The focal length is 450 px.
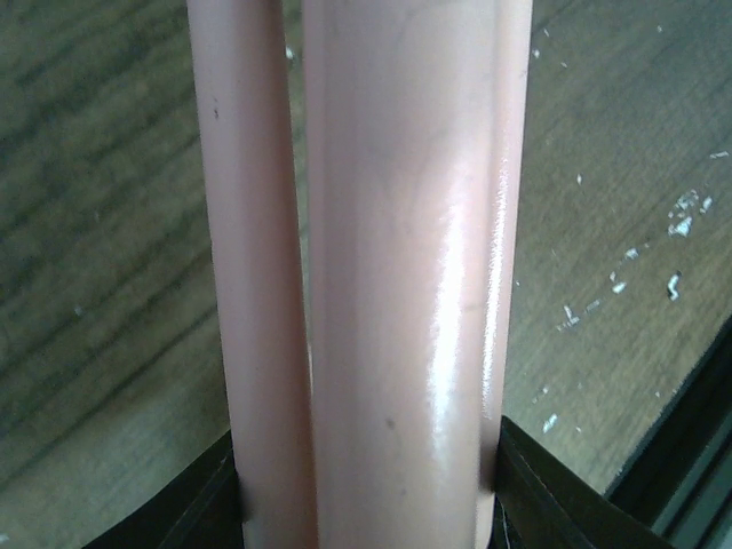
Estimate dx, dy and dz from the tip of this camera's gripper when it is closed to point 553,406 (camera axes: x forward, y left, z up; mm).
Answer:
(84, -73, -17)

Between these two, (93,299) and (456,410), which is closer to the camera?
(456,410)

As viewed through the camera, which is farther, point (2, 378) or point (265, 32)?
point (2, 378)

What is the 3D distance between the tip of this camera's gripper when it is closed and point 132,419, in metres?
0.066

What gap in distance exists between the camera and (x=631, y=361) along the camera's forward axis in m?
0.198

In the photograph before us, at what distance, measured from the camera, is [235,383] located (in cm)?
7.4

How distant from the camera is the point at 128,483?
0.117 metres

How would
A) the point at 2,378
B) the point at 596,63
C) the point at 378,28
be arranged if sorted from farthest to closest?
the point at 596,63 → the point at 2,378 → the point at 378,28

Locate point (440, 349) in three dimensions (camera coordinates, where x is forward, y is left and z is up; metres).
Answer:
(0.062, -0.010, -0.010)

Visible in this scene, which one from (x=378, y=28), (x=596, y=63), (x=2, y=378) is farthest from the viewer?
(x=596, y=63)

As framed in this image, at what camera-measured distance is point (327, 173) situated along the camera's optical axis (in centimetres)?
6.0

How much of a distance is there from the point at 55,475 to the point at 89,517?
0.015 m

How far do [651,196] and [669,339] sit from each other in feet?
0.225

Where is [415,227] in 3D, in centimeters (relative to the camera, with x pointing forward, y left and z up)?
(5.8, -0.6, 0.7)

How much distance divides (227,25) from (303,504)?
3.05 inches

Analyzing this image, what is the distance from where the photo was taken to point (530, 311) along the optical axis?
16.9 centimetres

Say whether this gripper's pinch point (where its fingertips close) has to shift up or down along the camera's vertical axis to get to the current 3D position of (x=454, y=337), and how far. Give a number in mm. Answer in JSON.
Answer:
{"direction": "up", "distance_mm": 26}

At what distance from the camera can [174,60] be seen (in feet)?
0.367

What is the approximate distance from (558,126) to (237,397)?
15.1 centimetres

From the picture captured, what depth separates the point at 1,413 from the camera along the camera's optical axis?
0.104 m

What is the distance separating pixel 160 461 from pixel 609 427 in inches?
7.07

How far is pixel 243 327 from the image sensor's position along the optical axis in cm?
7.1

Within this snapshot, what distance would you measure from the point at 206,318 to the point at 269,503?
60 millimetres

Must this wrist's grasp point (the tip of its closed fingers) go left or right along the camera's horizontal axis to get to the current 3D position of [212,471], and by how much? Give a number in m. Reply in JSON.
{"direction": "left", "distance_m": 0.025}

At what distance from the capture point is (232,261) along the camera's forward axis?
2.77 inches

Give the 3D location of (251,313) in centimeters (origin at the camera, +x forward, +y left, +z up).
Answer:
(7.1, 1.9, -0.6)
